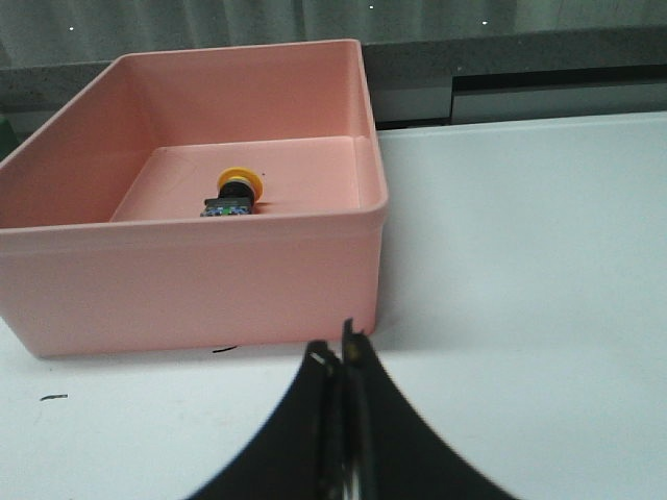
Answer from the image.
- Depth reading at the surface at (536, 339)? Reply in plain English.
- Approximately 31.2 cm.
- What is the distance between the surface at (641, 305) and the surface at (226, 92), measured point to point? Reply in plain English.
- Straight line: 41.1 cm.
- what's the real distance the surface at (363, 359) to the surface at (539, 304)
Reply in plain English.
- It's about 27.1 cm.
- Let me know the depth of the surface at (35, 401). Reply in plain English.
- Depth: 29.7 cm.
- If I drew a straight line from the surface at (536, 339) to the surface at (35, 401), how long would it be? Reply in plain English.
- Estimated: 29.6 cm.
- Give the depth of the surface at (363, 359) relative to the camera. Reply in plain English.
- Roughly 10.0 cm.
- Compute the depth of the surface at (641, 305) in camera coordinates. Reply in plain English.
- Looks like 32.9 cm.
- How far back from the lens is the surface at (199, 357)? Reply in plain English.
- 31.6 cm or so.
